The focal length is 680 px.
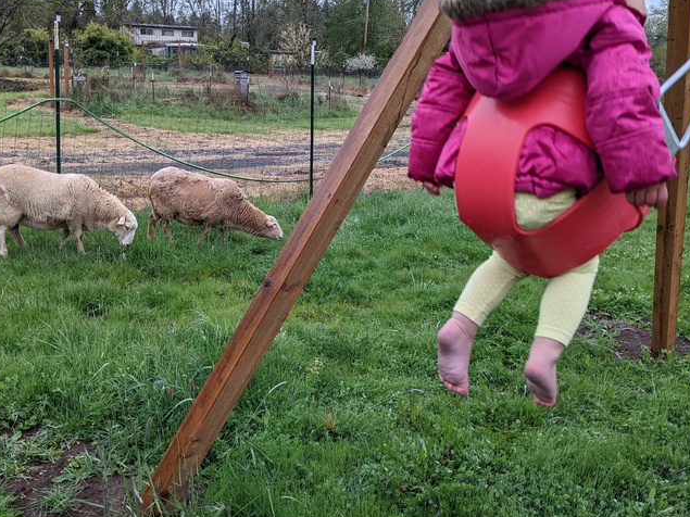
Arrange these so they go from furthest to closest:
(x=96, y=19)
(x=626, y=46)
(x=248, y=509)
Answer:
(x=96, y=19)
(x=248, y=509)
(x=626, y=46)

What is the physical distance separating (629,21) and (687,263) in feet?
19.9

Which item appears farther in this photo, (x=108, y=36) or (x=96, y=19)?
(x=96, y=19)

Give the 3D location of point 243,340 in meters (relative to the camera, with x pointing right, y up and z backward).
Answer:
(-0.40, -0.32, -2.65)

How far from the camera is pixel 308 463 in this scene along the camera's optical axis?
3274mm

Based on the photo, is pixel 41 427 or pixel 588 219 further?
pixel 41 427

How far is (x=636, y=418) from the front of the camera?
3904 millimetres

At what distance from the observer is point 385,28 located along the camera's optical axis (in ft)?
139

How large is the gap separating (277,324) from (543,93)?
1.39 meters

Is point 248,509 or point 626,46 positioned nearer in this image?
point 626,46

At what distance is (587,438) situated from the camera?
12.0ft

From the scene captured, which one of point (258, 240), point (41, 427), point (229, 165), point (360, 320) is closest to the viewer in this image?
point (41, 427)

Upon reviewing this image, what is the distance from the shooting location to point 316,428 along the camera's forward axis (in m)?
3.60

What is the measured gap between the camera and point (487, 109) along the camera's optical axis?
1.79m

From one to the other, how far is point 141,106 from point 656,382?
62.7 ft

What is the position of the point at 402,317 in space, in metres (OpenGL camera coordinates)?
(0.46, -0.47, -5.39)

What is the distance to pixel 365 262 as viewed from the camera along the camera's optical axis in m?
6.67

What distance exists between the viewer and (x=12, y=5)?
86.2 ft

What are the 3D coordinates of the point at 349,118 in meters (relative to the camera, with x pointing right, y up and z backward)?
(0.15, 5.03, -24.42)

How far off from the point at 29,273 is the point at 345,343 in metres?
2.93

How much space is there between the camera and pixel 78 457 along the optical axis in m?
3.35

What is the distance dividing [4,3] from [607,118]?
1177 inches

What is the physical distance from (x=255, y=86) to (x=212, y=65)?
358cm
